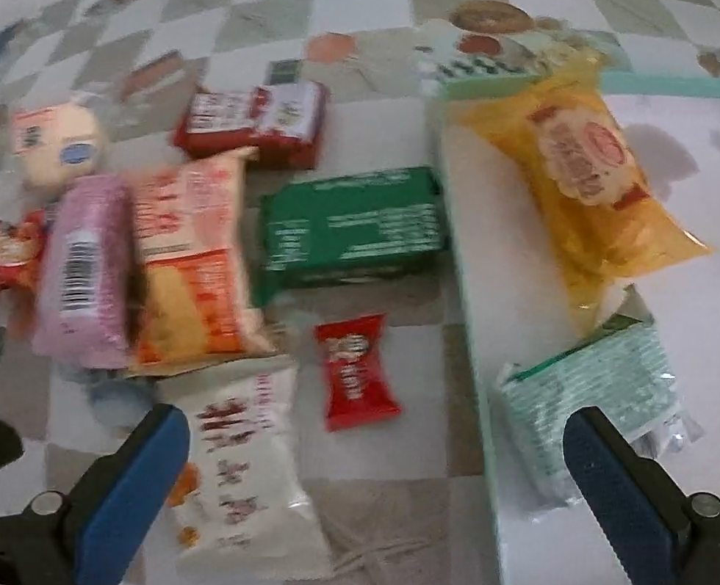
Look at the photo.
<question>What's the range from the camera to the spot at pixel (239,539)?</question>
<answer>152 mm</answer>
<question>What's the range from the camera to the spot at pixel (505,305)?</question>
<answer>177 mm</answer>
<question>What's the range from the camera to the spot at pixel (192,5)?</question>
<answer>292 mm</answer>
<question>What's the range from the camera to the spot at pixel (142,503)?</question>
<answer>79 mm</answer>
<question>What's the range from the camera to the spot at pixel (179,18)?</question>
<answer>288 mm</answer>
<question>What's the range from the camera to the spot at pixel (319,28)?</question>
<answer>255 mm</answer>
